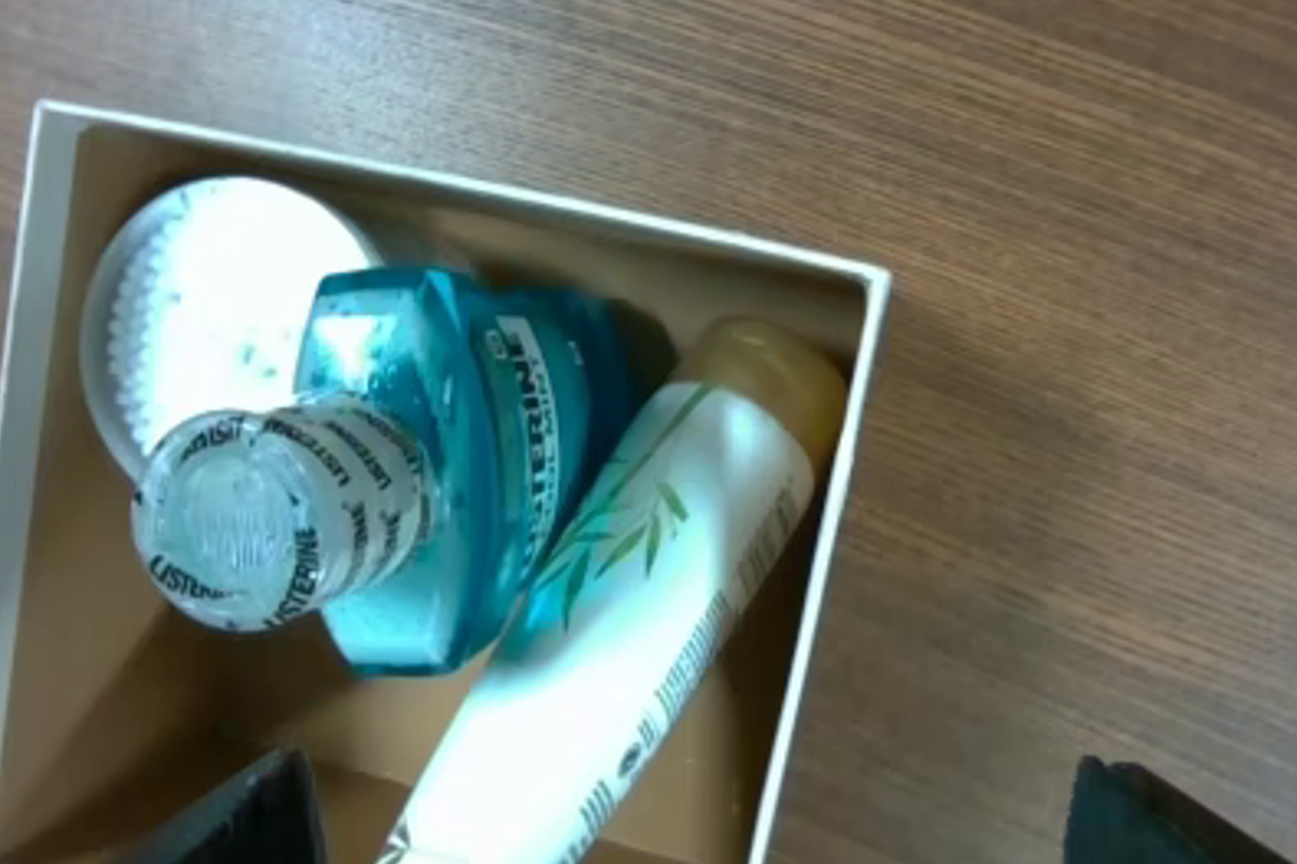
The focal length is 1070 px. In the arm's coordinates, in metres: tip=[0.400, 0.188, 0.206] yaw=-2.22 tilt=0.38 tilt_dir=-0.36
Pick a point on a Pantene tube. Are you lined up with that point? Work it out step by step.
Pantene tube: at (701, 497)
Going straight down, the gripper lands at: (803, 514)
Gap right in the image ≈ -0.022 m
Gap up in the image ≈ 0.007 m
Image right, in the arm's axes = (cos(yaw), sin(yaw)) = (cos(-2.22), sin(-2.22)) = (-0.605, -0.797)
Image up, in the arm's axes = (-sin(yaw), cos(yaw)) = (0.797, -0.605)
Move = gap right * image right + gap up * image up = -0.022 * (-0.605, -0.797) + 0.007 * (0.797, -0.605) = (0.019, 0.013) m
Goal = tip + move = (0.400, 0.188) + (0.019, 0.013) = (0.419, 0.201) m
Distance to move = sqrt(0.019^2 + 0.013^2) = 0.023 m
Lined up (within 0.02 m)? 0.023 >= 0.02, so no
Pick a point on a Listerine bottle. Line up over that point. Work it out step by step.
Listerine bottle: at (362, 504)
Going straight down, the gripper lands at: (803, 514)
Gap right in the image ≈ -0.060 m
Gap up in the image ≈ 0.017 m
Image right, in the arm's axes = (cos(yaw), sin(yaw)) = (cos(-2.22), sin(-2.22)) = (-0.605, -0.797)
Image up, in the arm's axes = (-sin(yaw), cos(yaw)) = (0.797, -0.605)
Move = gap right * image right + gap up * image up = -0.060 * (-0.605, -0.797) + 0.017 * (0.797, -0.605) = (0.050, 0.038) m
Goal = tip + move = (0.400, 0.188) + (0.050, 0.038) = (0.450, 0.226) m
Distance to move = sqrt(0.050^2 + 0.038^2) = 0.063 m
Lined up before moving (within 0.02 m)? 0.063 >= 0.02, so no
